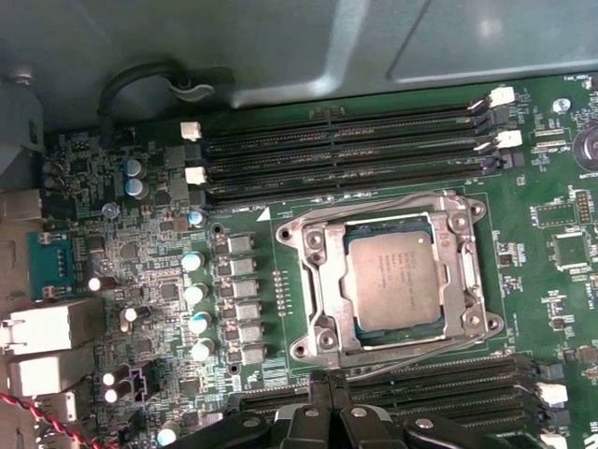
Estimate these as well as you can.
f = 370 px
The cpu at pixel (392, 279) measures 1.7 inches across.
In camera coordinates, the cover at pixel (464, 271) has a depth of 6.8 inches.
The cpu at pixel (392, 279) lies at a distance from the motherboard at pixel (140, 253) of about 4.7 inches.
